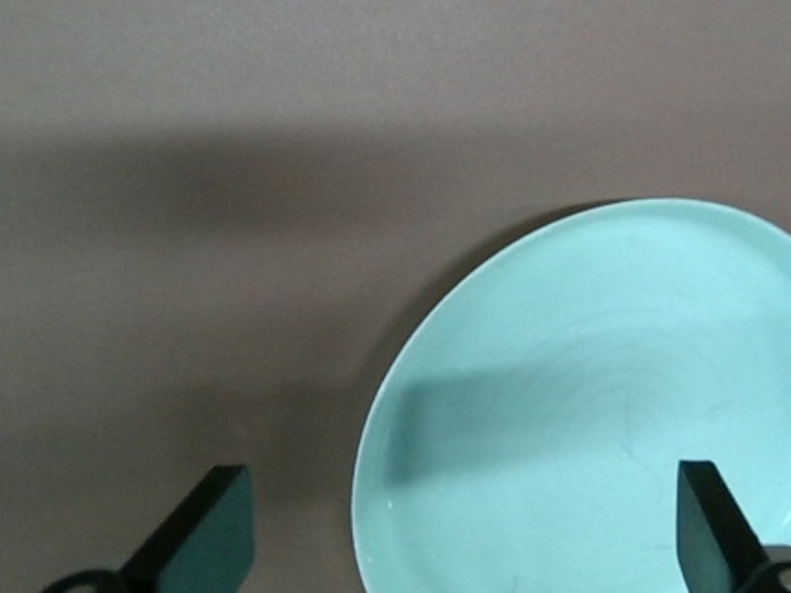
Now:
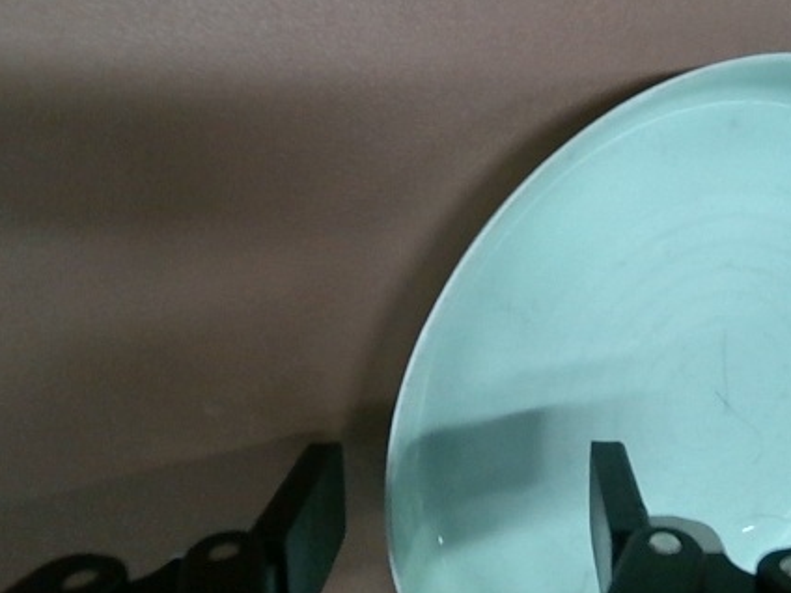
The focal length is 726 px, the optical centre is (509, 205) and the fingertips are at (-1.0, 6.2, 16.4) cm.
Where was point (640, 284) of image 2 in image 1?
[558, 357]
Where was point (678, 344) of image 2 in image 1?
[588, 404]
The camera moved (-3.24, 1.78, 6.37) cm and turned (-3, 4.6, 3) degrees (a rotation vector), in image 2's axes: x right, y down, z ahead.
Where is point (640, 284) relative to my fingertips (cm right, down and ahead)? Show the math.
In image 1: (558, 357)
Lens distortion: small
With the camera's turn undone = (558, 357) rotated by (3, -4.6, -3) degrees = (506, 316)
Disparity in x = 506 - 640 = -134 px
Pixels from centre = 506 - 509 = -3 px
Depth = (focal length * move right - pixels from centre * move ahead) / disparity = (726 * (-3.24) - (-3) * 6.37) / (-134) = (-2352.24 - (-19.11)) / (-134) = -2333.13 / (-134) = 17.4 cm
Right of the camera = (x - centre x) * depth / focal length = (640 - 509) * 17.4 / 726 = 3.1 cm
Down from the camera = (y - centre y) * depth / focal length = (284 - 205) * 17.4 / 726 = 1.9 cm
Offset = (right, down, depth) - fingertips = (3.1, 1.9, 17.4) - (-1.0, 6.2, 16.4) = (4.1, -4.3, 1.0) cm
Between the fingers? no
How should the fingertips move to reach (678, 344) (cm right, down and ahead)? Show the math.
In image 1: (588, 404)
Lens distortion: small
With the camera's turn undone = (588, 404) rotated by (3, -4.6, -3) degrees = (538, 360)
Disparity in x = 538 - 678 = -140 px
Pixels from centre = 538 - 509 = 29 px
Depth = (focal length * move right - pixels from centre * move ahead) / disparity = (726 * (-3.24) - 29 * 6.37) / (-140) = (-2352.24 - 184.73) / (-140) = -2536.97 / (-140) = 18.1 cm
Right of the camera = (x - centre x) * depth / focal length = (678 - 509) * 18.1 / 726 = 4.2 cm
Down from the camera = (y - centre y) * depth / focal length = (344 - 205) * 18.1 / 726 = 3.5 cm
Offset = (right, down, depth) - fingertips = (4.2, 3.5, 18.1) - (-1.0, 6.2, 16.4) = (5.2, -2.7, 1.7) cm
Between the fingers? no
